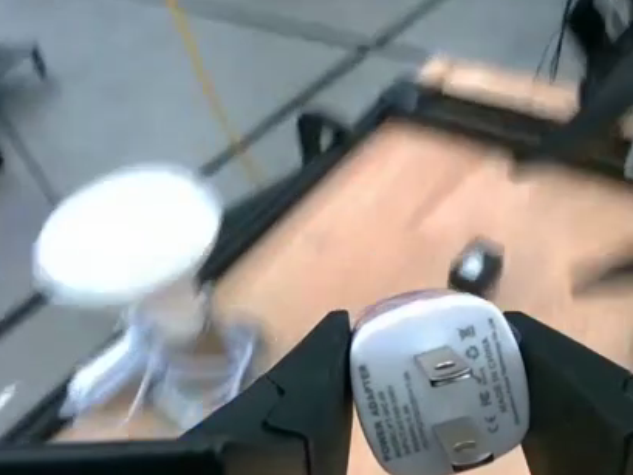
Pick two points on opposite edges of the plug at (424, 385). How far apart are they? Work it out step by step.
Physical span ≈ 3.0 cm
Endpoints: (355, 399), (524, 365)
Span in pixels = √((524 - 355)² + (399 - 365)²) = 172 px
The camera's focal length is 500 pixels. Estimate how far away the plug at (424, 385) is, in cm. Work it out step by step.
Depth = focal length × physical span / span in pixels = 500 × 3.0 / 172 = 8.7 cm
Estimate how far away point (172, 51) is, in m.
2.819
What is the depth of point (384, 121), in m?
0.619
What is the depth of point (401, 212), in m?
0.506
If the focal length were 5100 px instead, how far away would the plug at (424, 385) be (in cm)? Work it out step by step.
Depth = focal length × physical span / span in pixels = 5100 × 3.0 / 172 = 89.0 cm
